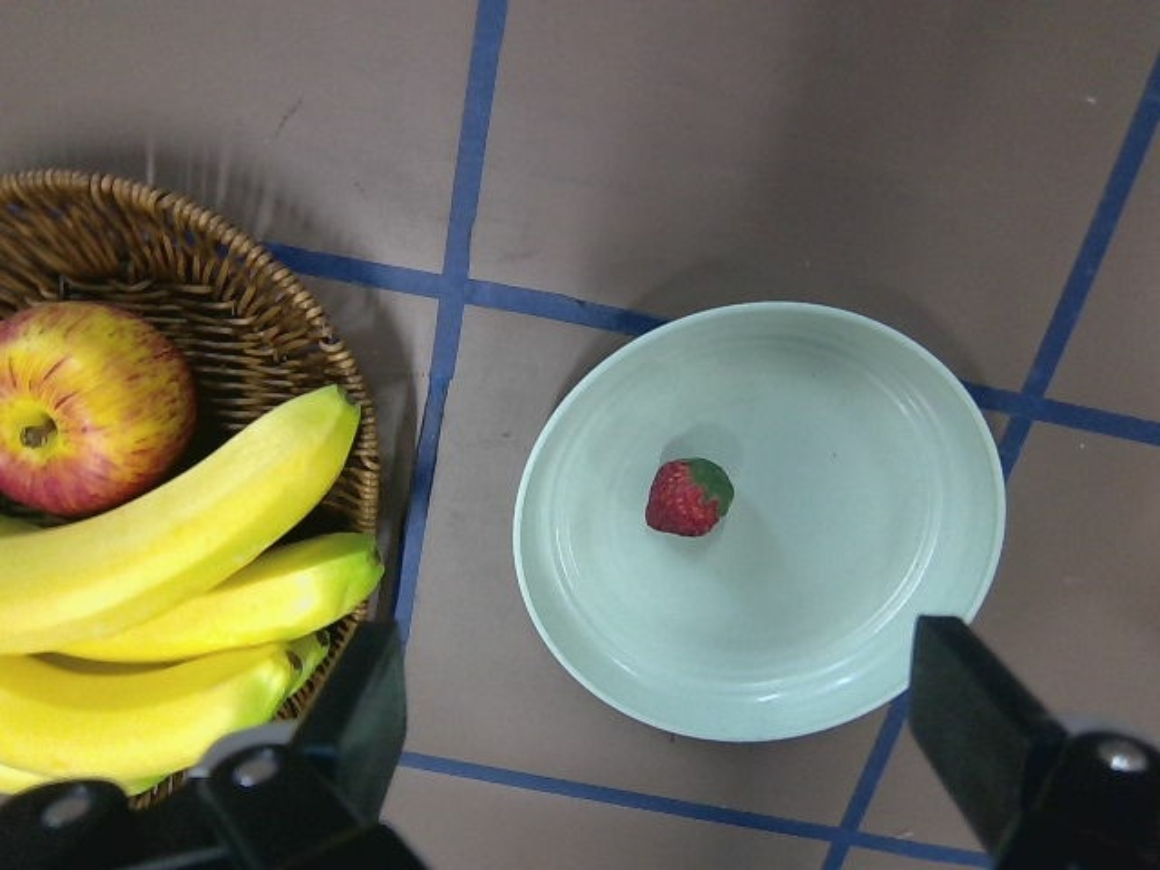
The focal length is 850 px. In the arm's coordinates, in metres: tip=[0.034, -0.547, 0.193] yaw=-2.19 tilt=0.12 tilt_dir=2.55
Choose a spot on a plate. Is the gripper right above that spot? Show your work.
Plate: at (758, 629)
Where the gripper would land: (631, 384)
Offset right in the picture ≈ 0.056 m
Offset up in the picture ≈ -0.118 m
Picture right, in the arm's axes = (cos(yaw), sin(yaw)) = (cos(-2.19), sin(-2.19)) = (-0.580, -0.814)
Picture up, in the arm's axes = (-sin(yaw), cos(yaw)) = (0.814, -0.580)
Move = offset right × picture right + offset up × picture up = 0.056 × (-0.580, -0.814) + (-0.118) × (0.814, -0.580) = (-0.129, 0.023) m
New position = tip + move = (0.034, -0.547) + (-0.129, 0.023) = (-0.095, -0.524) m
Length of the move = √((-0.129)² + 0.023²) = 0.131 m
Lined up (within 0.02 m)? 0.131 ≥ 0.02, so no
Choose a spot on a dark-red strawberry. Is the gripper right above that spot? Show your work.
Dark-red strawberry: at (691, 493)
Where the gripper would land: (631, 384)
Offset right in the picture ≈ 0.022 m
Offset up in the picture ≈ -0.041 m
Picture right, in the arm's axes = (cos(yaw), sin(yaw)) = (cos(-2.19), sin(-2.19)) = (-0.580, -0.814)
Picture up, in the arm's axes = (-sin(yaw), cos(yaw)) = (0.814, -0.580)
Move = offset right × picture right + offset up × picture up = 0.022 × (-0.580, -0.814) + (-0.041) × (0.814, -0.580) = (-0.046, 0.006) m
New position = tip + move = (0.034, -0.547) + (-0.046, 0.006) = (-0.012, -0.541) m
Length of the move = √((-0.046)² + 0.006²) = 0.046 m
Lined up (within 0.02 m)? 0.046 ≥ 0.02, so no
